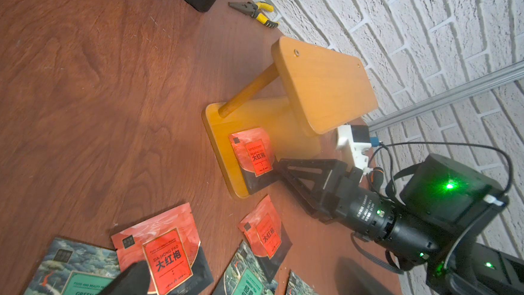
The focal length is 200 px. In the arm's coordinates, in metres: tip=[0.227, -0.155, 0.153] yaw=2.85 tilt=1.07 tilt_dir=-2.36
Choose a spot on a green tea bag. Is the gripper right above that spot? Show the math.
Green tea bag: pixel (63, 285)
Where the gripper would land: (146, 256)
Offset right in the picture ≈ -0.059 m
Offset up in the picture ≈ -0.017 m
Picture right, in the arm's axes = (cos(yaw), sin(yaw)) = (cos(2.85), sin(2.85)) = (-0.958, 0.287)
Picture up, in the arm's axes = (-sin(yaw), cos(yaw)) = (-0.287, -0.958)
Move = offset right * picture right + offset up * picture up = -0.059 * (-0.958, 0.287) + (-0.017) * (-0.287, -0.958) = (0.061, -0.001) m
Goal = tip + move = (0.227, -0.155) + (0.061, -0.001) = (0.288, -0.156) m
Distance to move = sqrt(0.061^2 + (-0.001)^2) = 0.061 m
Lined up (within 0.02 m)? 0.061 >= 0.02, so no
